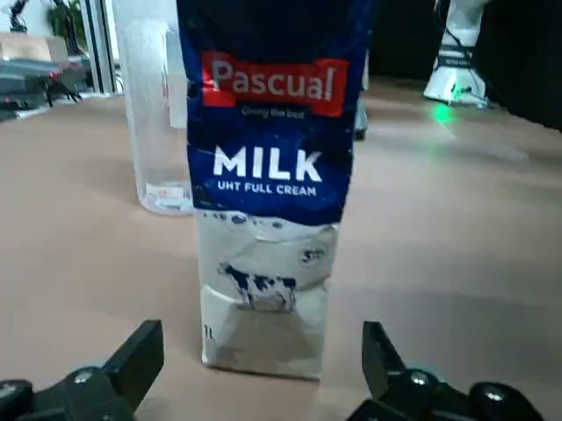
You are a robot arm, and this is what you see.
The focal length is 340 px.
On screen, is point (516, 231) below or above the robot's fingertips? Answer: above
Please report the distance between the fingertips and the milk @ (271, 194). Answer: 6.1 centimetres
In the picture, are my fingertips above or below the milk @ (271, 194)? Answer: below
